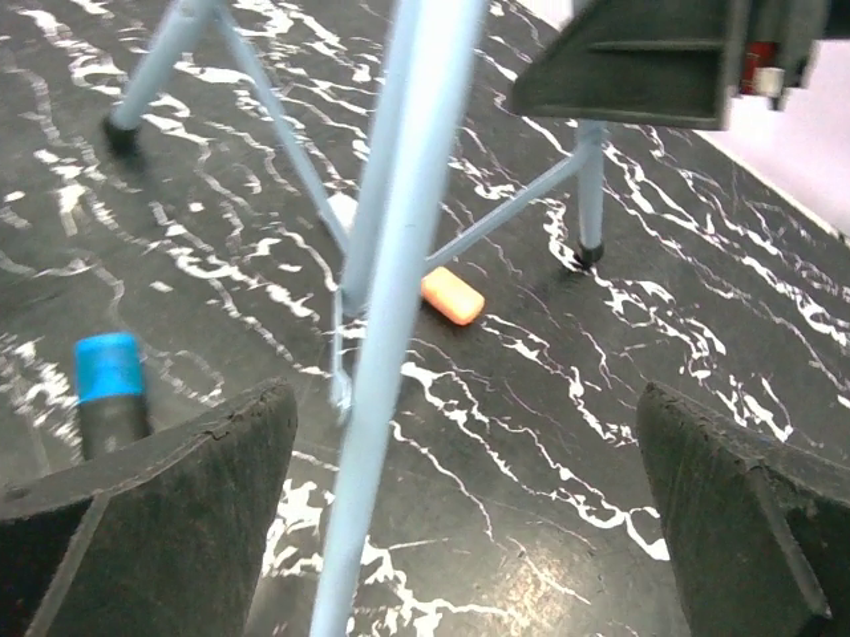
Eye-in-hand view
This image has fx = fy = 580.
[request] How far sideways must you move the gripper to be aligned with the pale-blue stand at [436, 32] in cm? Digits only. Count right as positive.
[reply] -0.6
[request] For alignment with the blue-capped marker, what lateral step should the arm take in cm? Digits only. Positive means right.
[reply] -15.8
[request] How much does the wrist need to advance for the fingertips to be even with the pale-blue stand in cm? Digits only.
[reply] 4.2
[request] Is the gripper going to be short of the blue-capped marker even after moving 3 centimetres in the direction it points? Write 1 for yes and 0 for no.
[reply] 1
